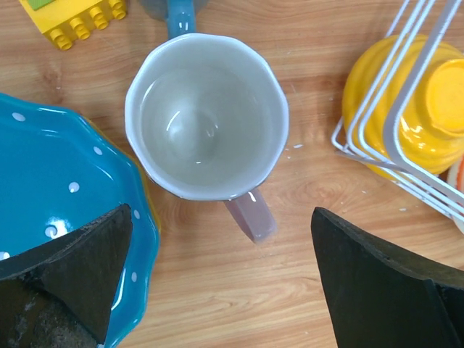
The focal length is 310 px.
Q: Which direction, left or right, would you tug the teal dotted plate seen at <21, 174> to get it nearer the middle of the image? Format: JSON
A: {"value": "right"}
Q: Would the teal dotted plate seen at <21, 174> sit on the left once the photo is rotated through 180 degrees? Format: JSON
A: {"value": "no"}
